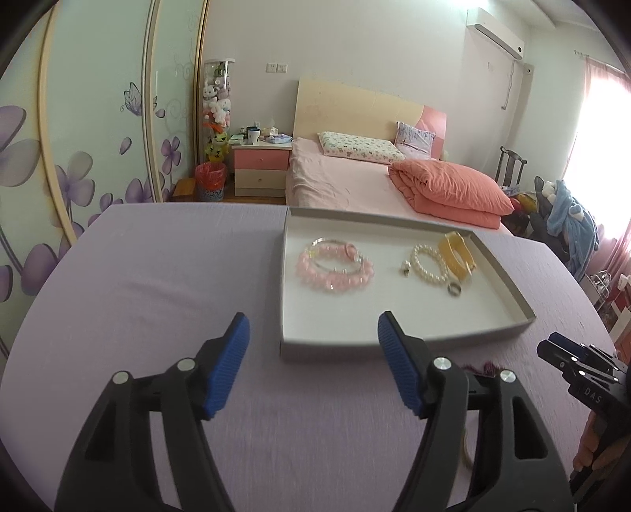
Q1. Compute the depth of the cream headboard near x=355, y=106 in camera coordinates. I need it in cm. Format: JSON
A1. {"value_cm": 179.1}

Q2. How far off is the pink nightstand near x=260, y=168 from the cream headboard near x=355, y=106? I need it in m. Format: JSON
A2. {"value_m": 0.987}

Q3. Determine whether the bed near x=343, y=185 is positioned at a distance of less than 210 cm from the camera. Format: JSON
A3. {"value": true}

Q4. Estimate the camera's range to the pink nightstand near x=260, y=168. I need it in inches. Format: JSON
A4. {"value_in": 70.7}

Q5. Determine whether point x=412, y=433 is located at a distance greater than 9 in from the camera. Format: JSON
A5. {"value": false}

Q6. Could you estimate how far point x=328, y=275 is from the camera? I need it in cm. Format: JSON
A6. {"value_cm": 26.9}

